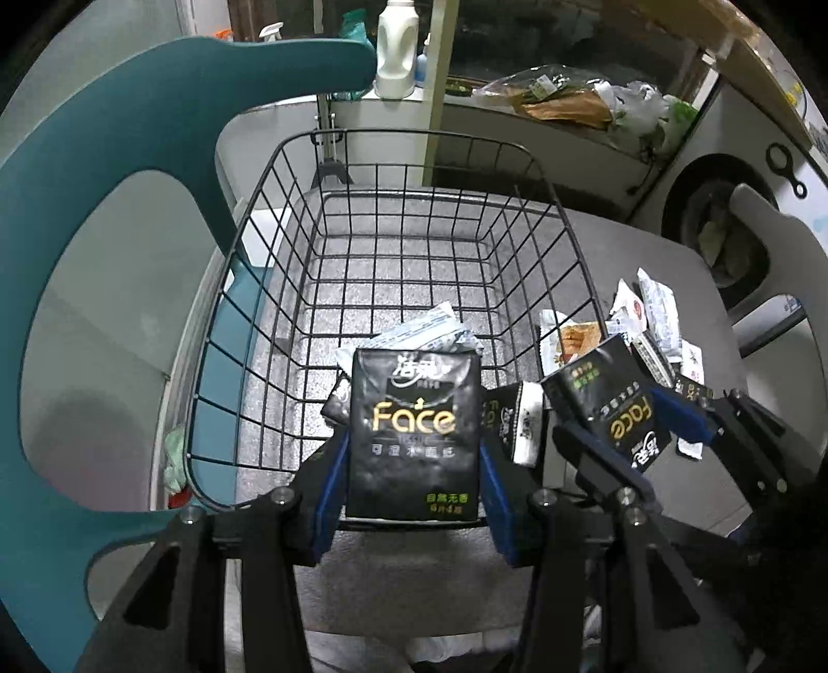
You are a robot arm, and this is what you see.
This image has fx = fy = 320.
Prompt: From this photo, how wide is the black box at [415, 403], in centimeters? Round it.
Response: 5cm

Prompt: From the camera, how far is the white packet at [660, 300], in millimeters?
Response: 294mm

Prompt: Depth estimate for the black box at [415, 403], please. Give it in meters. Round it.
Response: 0.11m

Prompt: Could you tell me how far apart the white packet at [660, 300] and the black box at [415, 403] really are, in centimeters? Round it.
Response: 36cm

